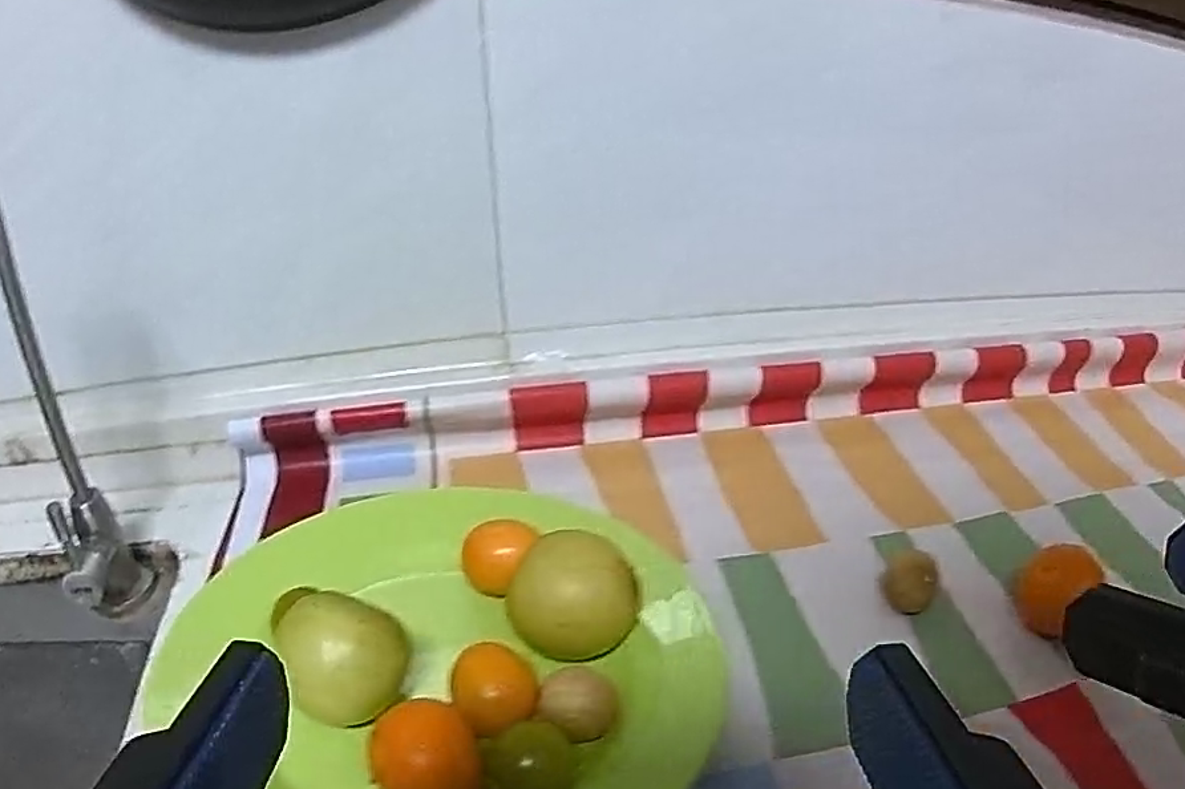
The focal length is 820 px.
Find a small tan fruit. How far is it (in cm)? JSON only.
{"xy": [578, 704], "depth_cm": 26.4}
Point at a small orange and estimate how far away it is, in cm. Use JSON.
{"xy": [498, 558], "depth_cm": 32.6}
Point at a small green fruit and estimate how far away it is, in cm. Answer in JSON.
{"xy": [534, 761], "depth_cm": 24.2}
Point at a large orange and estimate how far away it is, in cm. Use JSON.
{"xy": [425, 757], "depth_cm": 22.9}
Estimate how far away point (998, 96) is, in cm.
40.0
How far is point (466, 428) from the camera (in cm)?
44.3
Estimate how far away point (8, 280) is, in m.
0.286
